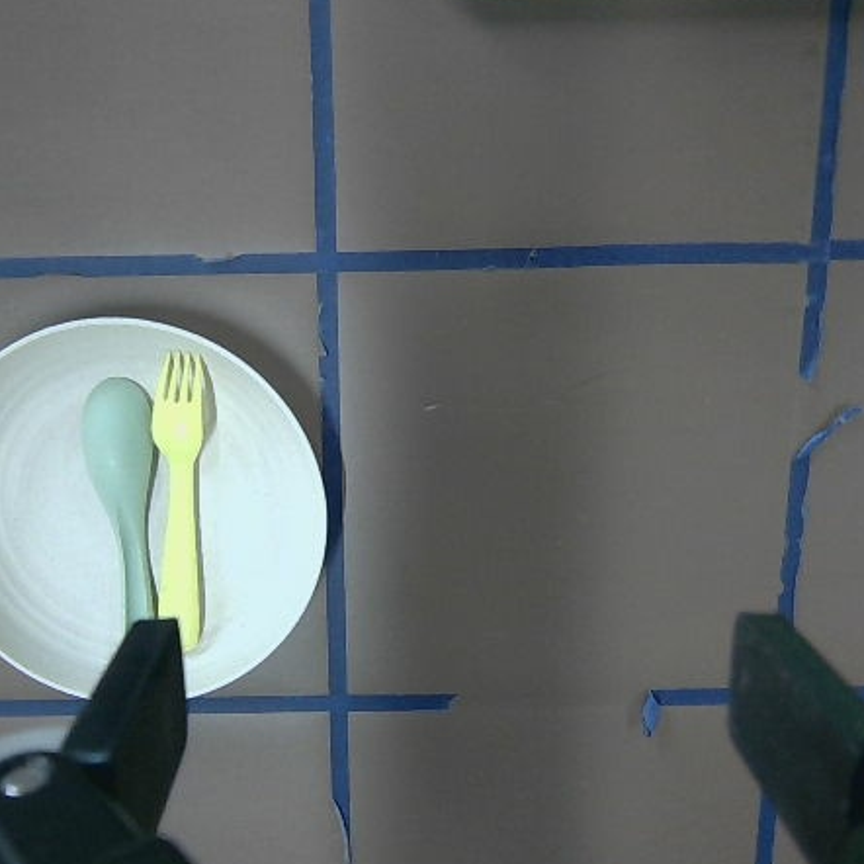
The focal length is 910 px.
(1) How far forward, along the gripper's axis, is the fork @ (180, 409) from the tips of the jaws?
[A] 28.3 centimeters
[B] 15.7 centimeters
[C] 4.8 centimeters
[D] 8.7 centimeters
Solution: [A] 28.3 centimeters
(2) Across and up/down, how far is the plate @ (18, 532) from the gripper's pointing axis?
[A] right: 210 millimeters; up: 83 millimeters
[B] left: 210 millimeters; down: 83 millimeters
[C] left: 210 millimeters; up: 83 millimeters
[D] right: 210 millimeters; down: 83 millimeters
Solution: [B] left: 210 millimeters; down: 83 millimeters
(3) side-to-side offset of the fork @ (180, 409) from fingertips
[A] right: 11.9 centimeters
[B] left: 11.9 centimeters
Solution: [B] left: 11.9 centimeters
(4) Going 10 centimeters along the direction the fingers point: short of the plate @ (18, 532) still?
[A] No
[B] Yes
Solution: [B] Yes
